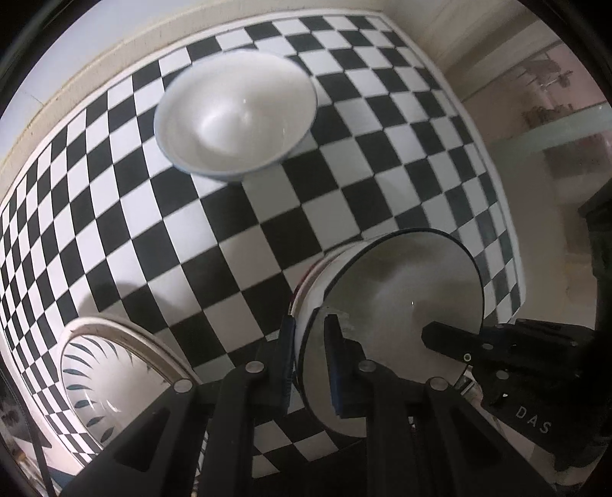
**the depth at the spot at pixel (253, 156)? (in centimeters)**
19cm from the camera.

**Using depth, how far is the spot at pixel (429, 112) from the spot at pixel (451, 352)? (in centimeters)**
Roughly 27cm in a straight line.

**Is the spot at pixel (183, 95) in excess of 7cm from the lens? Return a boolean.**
true

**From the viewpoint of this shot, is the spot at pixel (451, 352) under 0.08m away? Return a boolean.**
false

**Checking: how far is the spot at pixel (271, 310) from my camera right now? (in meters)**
0.20m.

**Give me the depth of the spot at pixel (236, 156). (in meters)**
About 0.19m from the camera.

